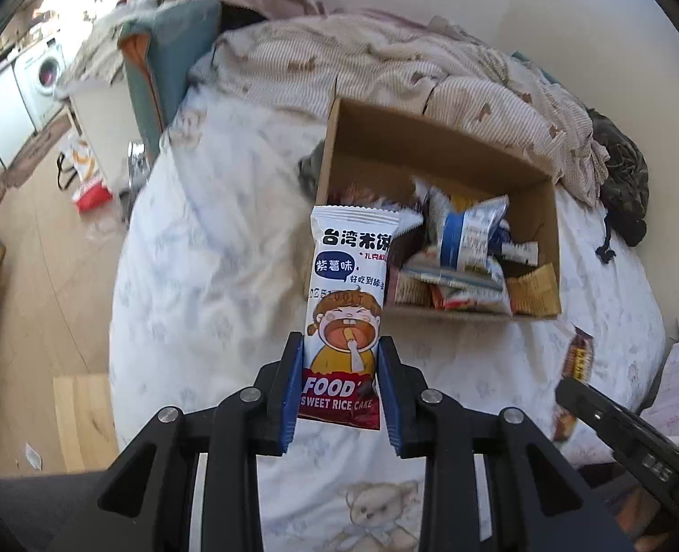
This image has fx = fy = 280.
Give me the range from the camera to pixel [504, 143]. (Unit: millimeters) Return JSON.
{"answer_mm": 410}

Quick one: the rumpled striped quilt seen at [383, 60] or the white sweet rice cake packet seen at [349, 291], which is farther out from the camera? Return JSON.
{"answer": "rumpled striped quilt"}

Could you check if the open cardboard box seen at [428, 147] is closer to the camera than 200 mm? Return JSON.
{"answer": false}

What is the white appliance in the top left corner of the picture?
It is a front-loading washing machine.

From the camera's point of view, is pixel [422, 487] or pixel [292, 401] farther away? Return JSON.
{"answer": "pixel [422, 487]"}

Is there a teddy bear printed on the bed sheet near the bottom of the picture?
Yes, a teddy bear is printed on the sheet there.

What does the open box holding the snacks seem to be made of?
It seems to be made of brown cardboard.

